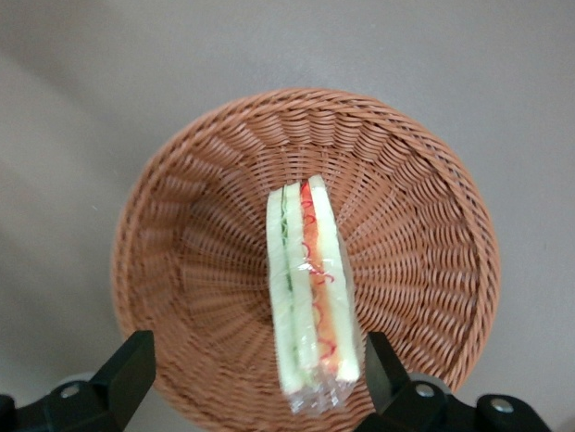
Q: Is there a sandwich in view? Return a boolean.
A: true
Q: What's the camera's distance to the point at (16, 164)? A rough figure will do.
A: 32cm
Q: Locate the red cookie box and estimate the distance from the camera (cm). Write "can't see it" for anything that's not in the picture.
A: can't see it
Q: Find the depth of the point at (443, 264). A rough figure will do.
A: 29cm
